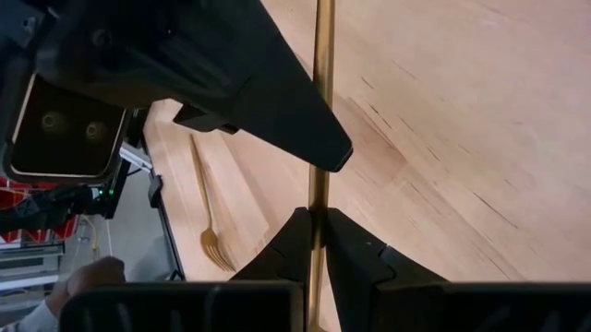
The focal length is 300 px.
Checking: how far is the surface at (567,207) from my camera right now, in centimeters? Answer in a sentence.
The estimated depth of the surface at (567,207) from the camera is 13.4 cm.
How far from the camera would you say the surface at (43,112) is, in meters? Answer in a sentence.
The surface at (43,112) has a depth from the camera of 0.113 m.
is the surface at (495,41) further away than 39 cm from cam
No.
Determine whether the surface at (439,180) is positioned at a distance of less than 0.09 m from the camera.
No.
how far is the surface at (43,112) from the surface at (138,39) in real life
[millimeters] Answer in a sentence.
In the real scene, the surface at (138,39) and the surface at (43,112) are separated by 66 mm, point to point.
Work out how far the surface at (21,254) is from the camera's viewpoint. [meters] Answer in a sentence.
Measured from the camera, the surface at (21,254) is 3.343 m away.
